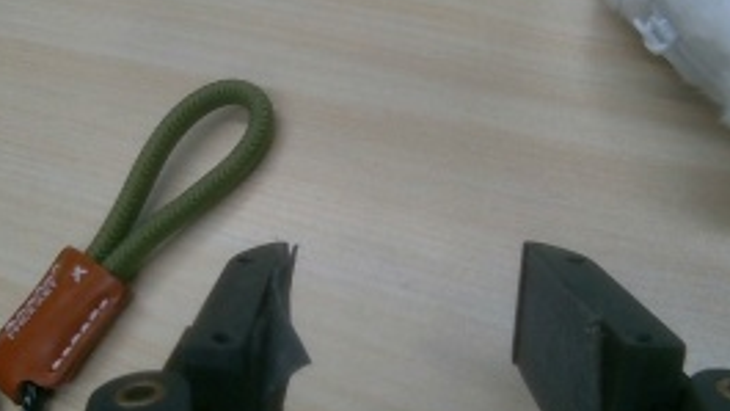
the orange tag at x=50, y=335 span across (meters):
0.02
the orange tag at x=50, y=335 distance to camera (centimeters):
15
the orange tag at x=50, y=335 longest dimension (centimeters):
4
